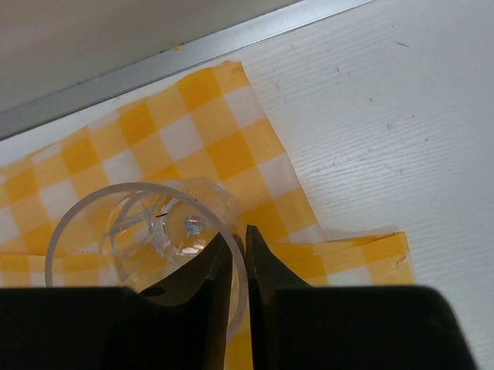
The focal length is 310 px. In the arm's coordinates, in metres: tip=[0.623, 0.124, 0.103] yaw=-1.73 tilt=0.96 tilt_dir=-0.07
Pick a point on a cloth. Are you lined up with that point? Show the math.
Cloth: pixel (204, 127)
Going straight down, the gripper lands at: (251, 222)
Gap right in the picture ≈ -0.031 m
Gap up in the picture ≈ 0.064 m
Picture right, in the arm's axes = (cos(yaw), sin(yaw)) = (cos(-1.73), sin(-1.73)) = (-0.159, -0.987)
Picture up, in the arm's axes = (-sin(yaw), cos(yaw)) = (0.987, -0.159)
Move = gap right * picture right + gap up * picture up = -0.031 * (-0.159, -0.987) + 0.064 * (0.987, -0.159) = (0.068, 0.020) m
Goal = tip + move = (0.623, 0.124) + (0.068, 0.020) = (0.691, 0.144) m
Length of the move = sqrt(0.068^2 + 0.020^2) = 0.071 m
Lined up (within 0.02 m)? 0.071 >= 0.02, so no
